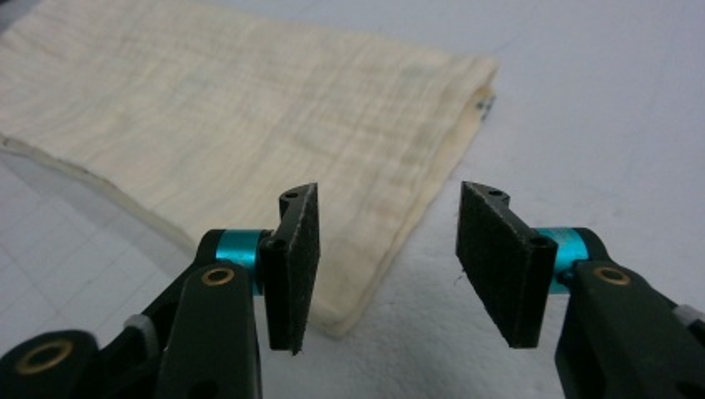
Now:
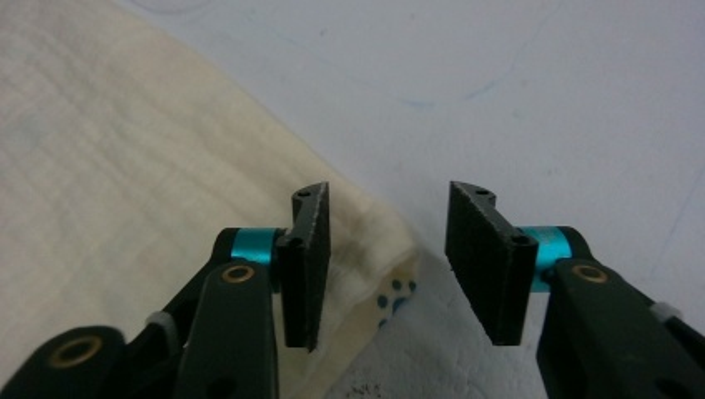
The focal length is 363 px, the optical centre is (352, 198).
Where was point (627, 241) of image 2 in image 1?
[615, 119]
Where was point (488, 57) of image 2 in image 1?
[496, 35]
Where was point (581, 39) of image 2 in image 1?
[556, 20]
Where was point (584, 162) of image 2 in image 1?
[576, 83]
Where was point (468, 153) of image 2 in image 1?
[497, 86]
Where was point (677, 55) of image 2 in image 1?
[621, 23]
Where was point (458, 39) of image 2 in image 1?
[473, 28]
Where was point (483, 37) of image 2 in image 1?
[490, 25]
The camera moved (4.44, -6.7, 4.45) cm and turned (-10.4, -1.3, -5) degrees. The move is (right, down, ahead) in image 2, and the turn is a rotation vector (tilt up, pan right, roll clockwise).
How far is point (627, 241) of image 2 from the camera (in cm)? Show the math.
Same point in image 1: (615, 119)
Lens distortion: small
Without the rotation = (615, 119) rotated by (10.4, 1.3, 5) degrees = (652, 70)
Disparity in y = 70 - 241 = -171 px
Pixels from centre = 70 - 198 = -128 px
Depth = (focal length * move down - pixels from centre * move ahead) / disparity = (363 * (-6.7) - (-128) * 4.45) / (-171) = (-2432.1 - (-569.6)) / (-171) = -1862.5 / (-171) = 10.9 cm
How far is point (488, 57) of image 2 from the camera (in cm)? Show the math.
Same point in image 1: (496, 35)
Lens distortion: small
Without the rotation = (496, 35) rotated by (10.4, 1.3, 5) degrees = (540, -39)
Disparity in y = -39 - 57 = -96 px
Pixels from centre = -39 - 198 = -237 px
Depth = (focal length * move down - pixels from centre * move ahead) / disparity = (363 * (-6.7) - (-237) * 4.45) / (-96) = (-2432.1 - (-1054.65)) / (-96) = -1377.45 / (-96) = 14.3 cm
